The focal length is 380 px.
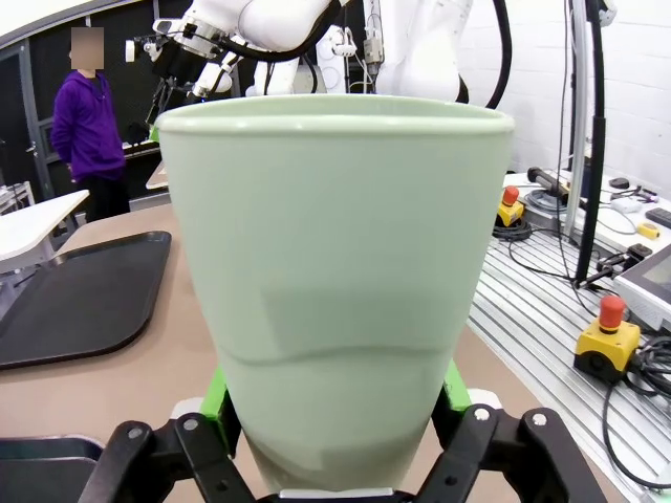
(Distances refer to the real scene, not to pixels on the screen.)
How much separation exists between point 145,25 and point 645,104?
4.505 meters

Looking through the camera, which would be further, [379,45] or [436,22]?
[379,45]

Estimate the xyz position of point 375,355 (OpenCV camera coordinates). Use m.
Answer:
(0.009, 0.021, 0.078)

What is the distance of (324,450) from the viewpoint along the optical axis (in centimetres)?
9.5

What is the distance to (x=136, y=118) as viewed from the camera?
3.654 m

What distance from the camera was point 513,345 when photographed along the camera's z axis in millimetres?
514

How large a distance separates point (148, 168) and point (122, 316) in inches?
161.37

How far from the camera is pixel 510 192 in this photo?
0.834 metres

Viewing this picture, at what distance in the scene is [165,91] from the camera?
564 millimetres

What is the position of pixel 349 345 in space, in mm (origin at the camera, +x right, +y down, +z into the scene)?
(3, 18, 76)

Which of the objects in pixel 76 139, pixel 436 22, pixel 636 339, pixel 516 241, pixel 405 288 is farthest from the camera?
pixel 76 139

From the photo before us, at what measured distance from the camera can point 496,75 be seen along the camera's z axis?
2.562 m

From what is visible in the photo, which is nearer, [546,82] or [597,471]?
[597,471]

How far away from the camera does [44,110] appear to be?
3232mm

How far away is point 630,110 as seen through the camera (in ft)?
5.085

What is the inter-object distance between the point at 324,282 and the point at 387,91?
703 millimetres

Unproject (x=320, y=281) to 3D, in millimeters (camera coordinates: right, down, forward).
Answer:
(-3, 4, 67)

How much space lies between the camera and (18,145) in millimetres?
3199

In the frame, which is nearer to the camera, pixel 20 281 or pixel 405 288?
pixel 405 288

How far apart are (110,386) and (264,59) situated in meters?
0.515

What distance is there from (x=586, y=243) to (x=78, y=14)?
15.532ft

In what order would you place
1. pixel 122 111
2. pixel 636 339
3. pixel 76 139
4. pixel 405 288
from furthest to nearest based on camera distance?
pixel 122 111, pixel 76 139, pixel 636 339, pixel 405 288

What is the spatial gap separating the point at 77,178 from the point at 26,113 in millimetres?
2879
